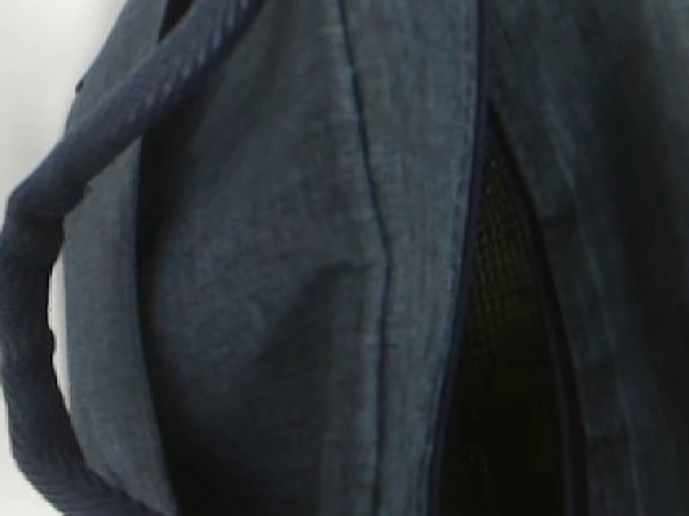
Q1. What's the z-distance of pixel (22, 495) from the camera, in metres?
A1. approximately 0.277 m

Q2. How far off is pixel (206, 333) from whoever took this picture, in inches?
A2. approximately 5.3 in

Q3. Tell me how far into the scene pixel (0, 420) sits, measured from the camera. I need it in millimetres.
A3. approximately 281 mm

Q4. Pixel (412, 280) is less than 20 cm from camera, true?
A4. yes

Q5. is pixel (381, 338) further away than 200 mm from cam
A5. no

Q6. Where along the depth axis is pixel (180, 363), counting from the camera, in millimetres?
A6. approximately 141 mm

